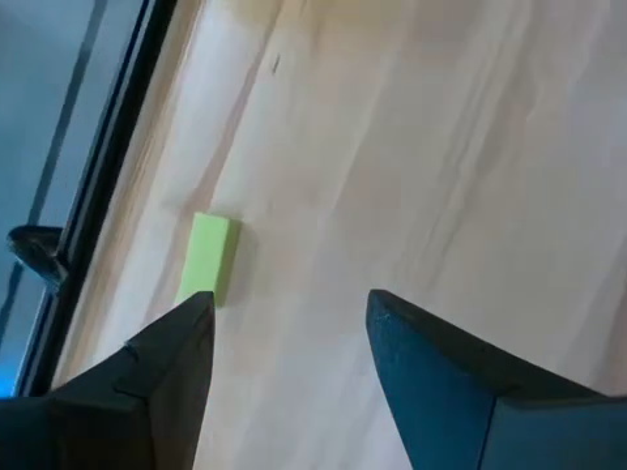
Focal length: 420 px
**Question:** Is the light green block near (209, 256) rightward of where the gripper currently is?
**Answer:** no

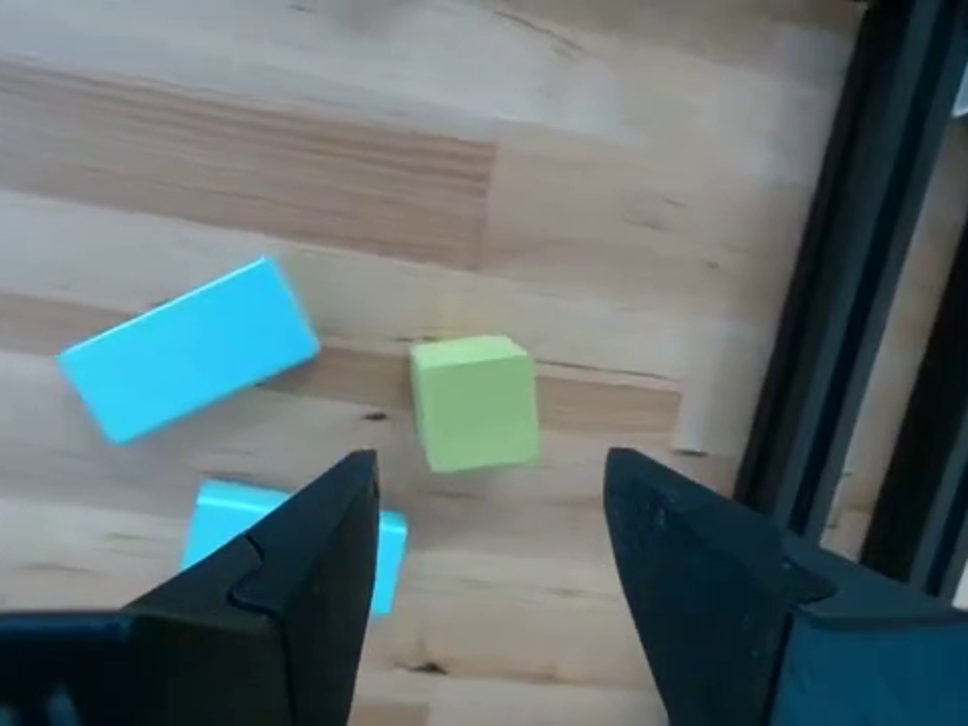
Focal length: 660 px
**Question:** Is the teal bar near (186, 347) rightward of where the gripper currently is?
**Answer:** no

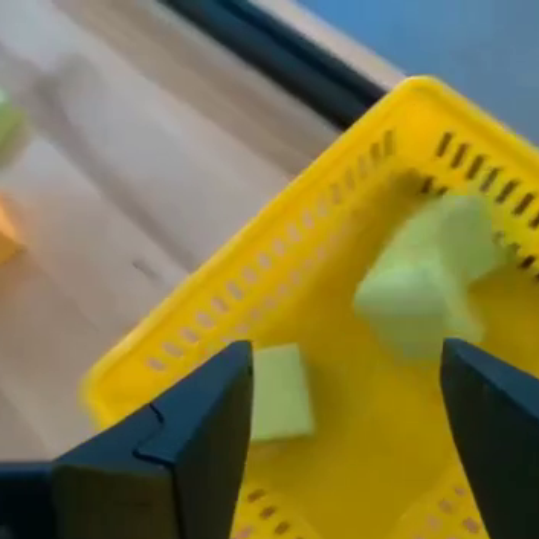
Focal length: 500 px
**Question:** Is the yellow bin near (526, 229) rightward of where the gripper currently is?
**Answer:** yes

